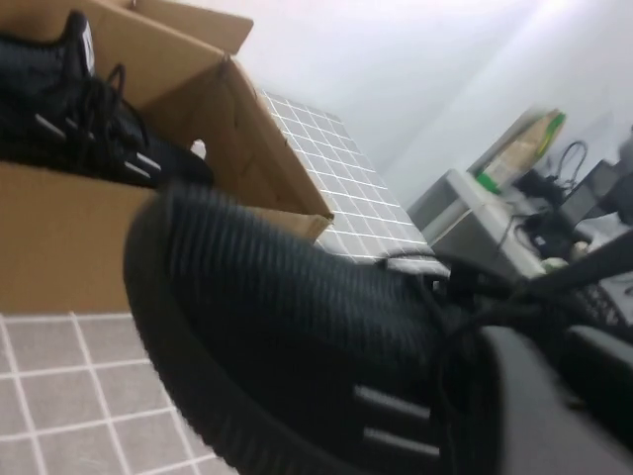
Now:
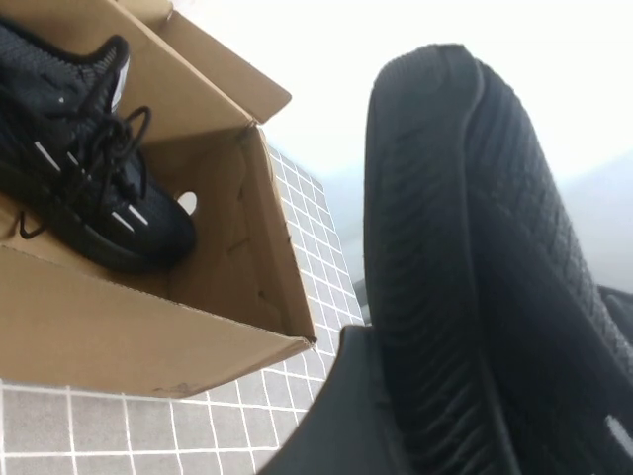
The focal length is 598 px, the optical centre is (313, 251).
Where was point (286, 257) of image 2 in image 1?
[287, 159]
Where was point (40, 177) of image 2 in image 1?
[53, 148]
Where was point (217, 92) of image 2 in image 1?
[181, 37]
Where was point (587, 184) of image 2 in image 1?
[605, 26]
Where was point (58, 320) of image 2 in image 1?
[91, 235]
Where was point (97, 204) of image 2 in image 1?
[106, 158]
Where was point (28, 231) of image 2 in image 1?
hidden
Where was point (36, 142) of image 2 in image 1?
[36, 115]
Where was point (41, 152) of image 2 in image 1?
[43, 124]
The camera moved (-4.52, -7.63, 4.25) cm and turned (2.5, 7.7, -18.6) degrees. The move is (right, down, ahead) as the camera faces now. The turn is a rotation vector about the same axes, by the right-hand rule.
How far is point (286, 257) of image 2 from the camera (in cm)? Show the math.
Same point in image 1: (287, 159)
Lens distortion: small
Without the rotation = (287, 159) rotated by (-2.5, -7.7, 18.6) degrees = (234, 168)
Disparity in y = 168 − 257 = -89 px
Pixels from centre = 168 − 251 = -83 px
Depth = (focal length × move down − pixels from centre × move ahead) / disparity = (598 × (-7.63) − (-83) × 4.25) / (-89) = (-4562.74 − (-352.75)) / (-89) = -4209.99 / (-89) = 47.3 cm
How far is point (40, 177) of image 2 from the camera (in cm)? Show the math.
Same point in image 1: (53, 148)
Lens distortion: small
Without the rotation = (53, 148) rotated by (-2.5, -7.7, 18.6) degrees = (2, 73)
Disparity in y = 73 − 177 = -104 px
Pixels from centre = 73 − 251 = -178 px
Depth = (focal length × move down − pixels from centre × move ahead) / disparity = (598 × (-7.63) − (-178) × 4.25) / (-104) = (-4562.74 − (-756.5)) / (-104) = -3806.24 / (-104) = 36.6 cm
